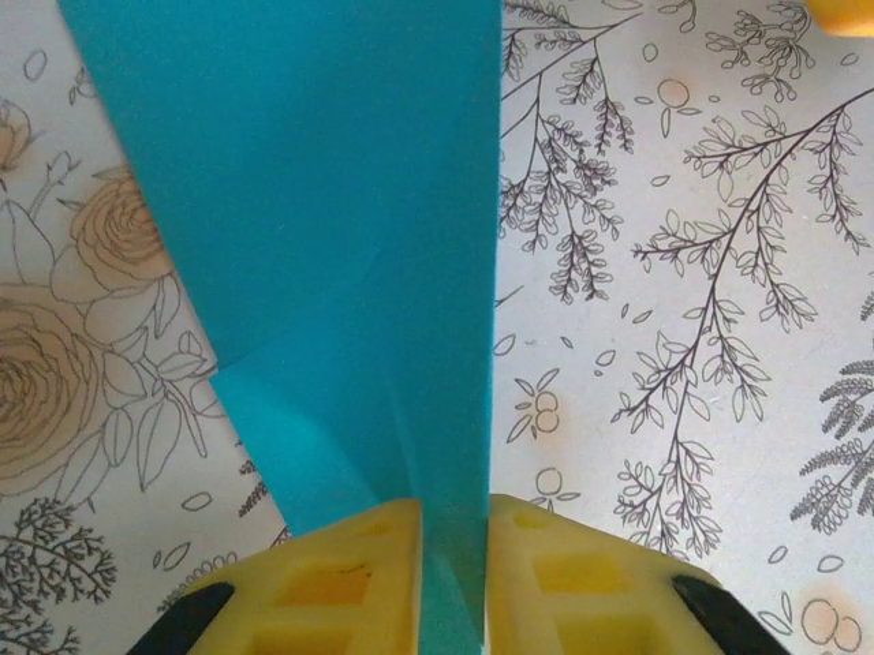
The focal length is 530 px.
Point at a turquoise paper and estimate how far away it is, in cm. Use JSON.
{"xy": [310, 142], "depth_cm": 12.4}
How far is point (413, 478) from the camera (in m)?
0.11
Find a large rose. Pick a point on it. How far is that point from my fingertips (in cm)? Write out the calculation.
Where the fingertips would meet: pixel (451, 522), depth ~ 9.4 cm
Large rose: pixel (52, 401), depth ~ 10.5 cm
Forward = object depth - fingertip depth = 10.5 - 9.4 = 1.1 cm
Right of the fingertips ~ -8.0 cm
Down from the fingertips ~ -2.0 cm
Straight-line distance = sqrt(forward**2 + right**2 + down**2) = sqrt(1.1**2 + (-8.0)**2 + (-2.0)**2) = 8.3 cm
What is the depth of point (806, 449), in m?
0.12
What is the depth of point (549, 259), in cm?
12.6
